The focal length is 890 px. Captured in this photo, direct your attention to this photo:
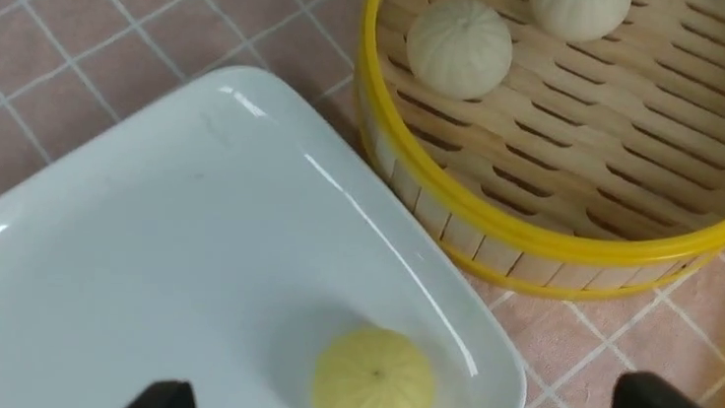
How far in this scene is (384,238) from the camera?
446 millimetres

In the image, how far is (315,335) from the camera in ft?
1.409

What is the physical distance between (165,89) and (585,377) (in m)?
0.265

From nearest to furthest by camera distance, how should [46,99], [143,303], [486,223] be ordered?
[486,223]
[143,303]
[46,99]

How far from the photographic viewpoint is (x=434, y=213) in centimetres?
42.6

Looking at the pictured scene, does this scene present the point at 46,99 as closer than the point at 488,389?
No

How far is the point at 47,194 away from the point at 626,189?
0.287 meters

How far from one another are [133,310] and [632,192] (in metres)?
0.252

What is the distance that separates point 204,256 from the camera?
0.443 meters

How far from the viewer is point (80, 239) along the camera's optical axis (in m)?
0.443

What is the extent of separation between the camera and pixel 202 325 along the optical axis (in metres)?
0.430

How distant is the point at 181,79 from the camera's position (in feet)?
1.600

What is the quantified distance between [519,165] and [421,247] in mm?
66

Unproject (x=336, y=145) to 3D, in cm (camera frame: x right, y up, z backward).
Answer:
(-1.3, 3.0, -45.0)

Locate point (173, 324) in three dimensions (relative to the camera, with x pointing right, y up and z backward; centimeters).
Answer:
(-9.1, -5.8, -42.9)

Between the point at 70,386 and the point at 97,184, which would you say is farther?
the point at 97,184

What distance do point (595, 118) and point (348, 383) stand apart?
0.626 feet

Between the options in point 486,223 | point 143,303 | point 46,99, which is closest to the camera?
point 486,223

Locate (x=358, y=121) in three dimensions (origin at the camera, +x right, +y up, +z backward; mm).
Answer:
(-2, 44, -479)

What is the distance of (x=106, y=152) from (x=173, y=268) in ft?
0.230

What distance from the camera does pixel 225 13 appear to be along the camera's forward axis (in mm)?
506

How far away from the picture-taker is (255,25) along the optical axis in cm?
50.4

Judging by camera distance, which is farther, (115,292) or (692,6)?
(692,6)
